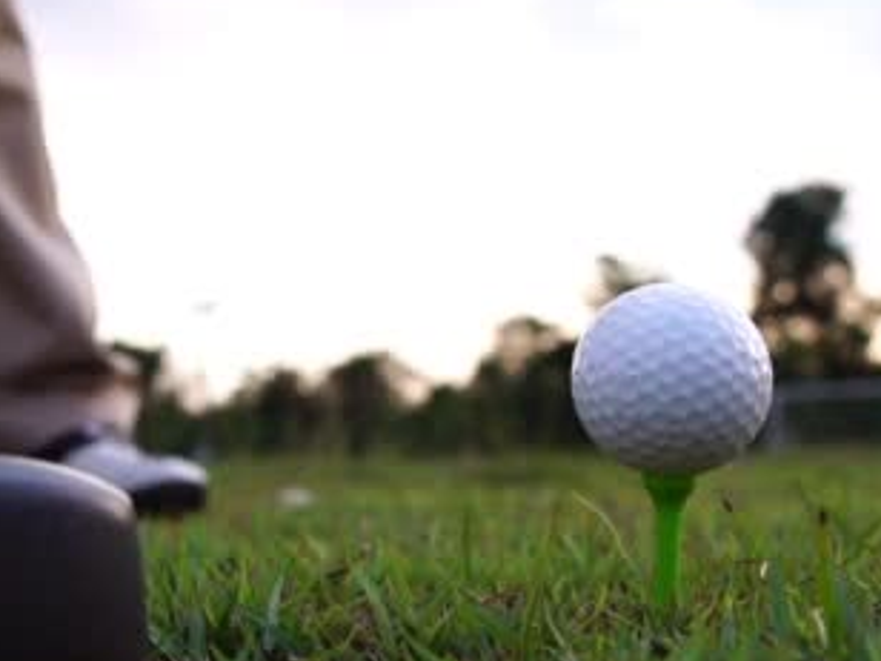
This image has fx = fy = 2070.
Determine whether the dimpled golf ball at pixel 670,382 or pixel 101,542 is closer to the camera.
pixel 101,542
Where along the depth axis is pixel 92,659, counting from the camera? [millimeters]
approx. 415 millimeters
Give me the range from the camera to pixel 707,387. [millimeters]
approx. 486 millimeters
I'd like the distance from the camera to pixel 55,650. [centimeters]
approx. 41.1 centimeters
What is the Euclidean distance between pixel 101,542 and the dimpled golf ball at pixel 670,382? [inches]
approx. 6.0 inches
